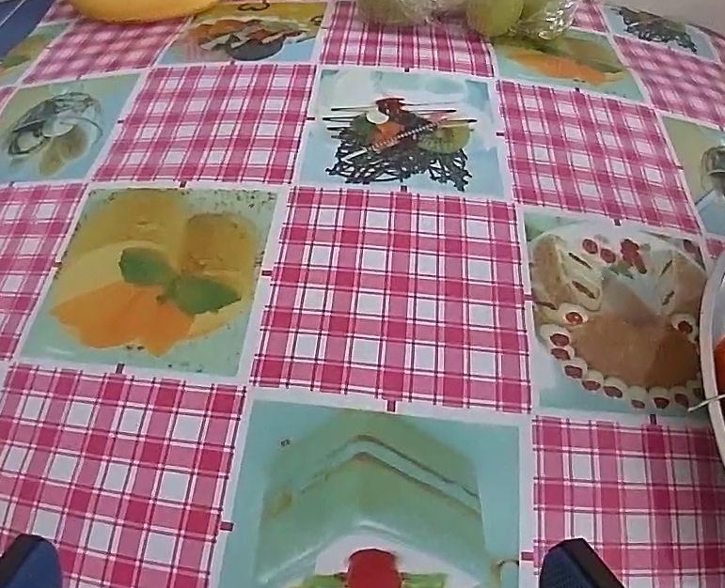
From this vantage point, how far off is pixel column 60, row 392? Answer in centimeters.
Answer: approximately 23.9 cm
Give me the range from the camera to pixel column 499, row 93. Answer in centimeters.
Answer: approximately 37.7 cm
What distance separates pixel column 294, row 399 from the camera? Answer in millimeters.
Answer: approximately 240 mm
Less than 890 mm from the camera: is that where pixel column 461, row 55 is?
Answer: yes
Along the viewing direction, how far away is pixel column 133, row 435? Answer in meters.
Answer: approximately 0.228 m
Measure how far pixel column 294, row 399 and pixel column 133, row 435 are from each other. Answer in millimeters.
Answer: approximately 72 mm
